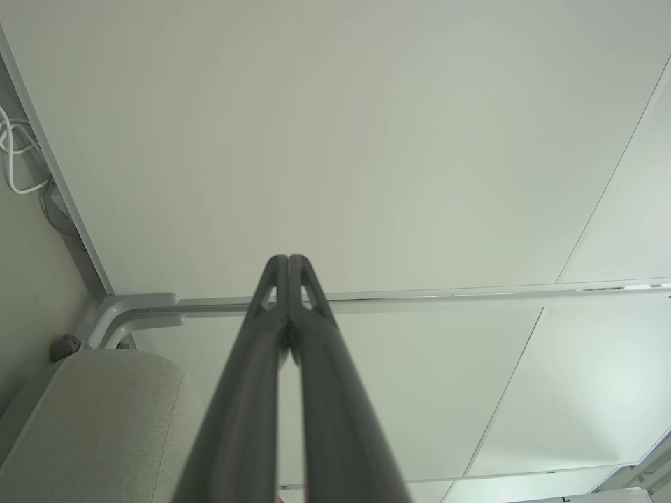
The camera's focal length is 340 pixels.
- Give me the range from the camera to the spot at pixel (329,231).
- Depth: 77.6cm.
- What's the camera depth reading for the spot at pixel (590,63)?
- Somewhere near 64.3cm.
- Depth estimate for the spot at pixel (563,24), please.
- Close to 59.8cm.
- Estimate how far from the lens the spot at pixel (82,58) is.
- 52.0cm from the camera.
